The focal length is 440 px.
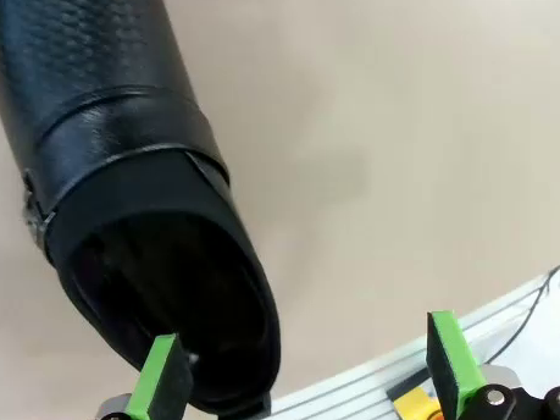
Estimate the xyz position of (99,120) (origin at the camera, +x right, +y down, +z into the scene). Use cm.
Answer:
(-5.6, -2.8, 12.8)

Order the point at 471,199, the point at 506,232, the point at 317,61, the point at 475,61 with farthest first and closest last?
1. the point at 506,232
2. the point at 471,199
3. the point at 475,61
4. the point at 317,61

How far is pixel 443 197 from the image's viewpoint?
27.9 cm

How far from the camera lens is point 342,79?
9.06 inches

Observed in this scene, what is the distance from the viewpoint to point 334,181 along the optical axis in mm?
251

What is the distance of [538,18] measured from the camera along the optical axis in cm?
25.2

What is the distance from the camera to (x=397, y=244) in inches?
11.08

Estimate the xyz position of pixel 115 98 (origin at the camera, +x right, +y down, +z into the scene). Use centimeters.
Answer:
(-5.2, -3.5, 13.1)

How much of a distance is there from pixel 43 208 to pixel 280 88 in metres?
0.135

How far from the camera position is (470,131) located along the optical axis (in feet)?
0.876

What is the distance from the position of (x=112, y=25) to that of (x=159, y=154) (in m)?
0.051

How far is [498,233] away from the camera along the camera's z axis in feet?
1.014

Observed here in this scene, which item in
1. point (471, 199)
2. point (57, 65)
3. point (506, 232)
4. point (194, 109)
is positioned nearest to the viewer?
point (57, 65)

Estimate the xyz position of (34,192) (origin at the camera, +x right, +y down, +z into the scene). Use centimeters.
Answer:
(-8.4, -0.6, 13.6)

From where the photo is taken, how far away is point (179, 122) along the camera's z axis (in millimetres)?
139

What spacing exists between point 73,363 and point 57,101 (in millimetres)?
182

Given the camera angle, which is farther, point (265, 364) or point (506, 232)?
point (506, 232)

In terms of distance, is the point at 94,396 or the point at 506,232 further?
the point at 506,232

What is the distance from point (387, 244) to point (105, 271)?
187 mm

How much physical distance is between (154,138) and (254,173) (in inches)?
4.24

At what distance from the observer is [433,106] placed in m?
0.252

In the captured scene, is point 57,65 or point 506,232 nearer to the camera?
point 57,65

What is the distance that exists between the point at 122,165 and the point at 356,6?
158 millimetres
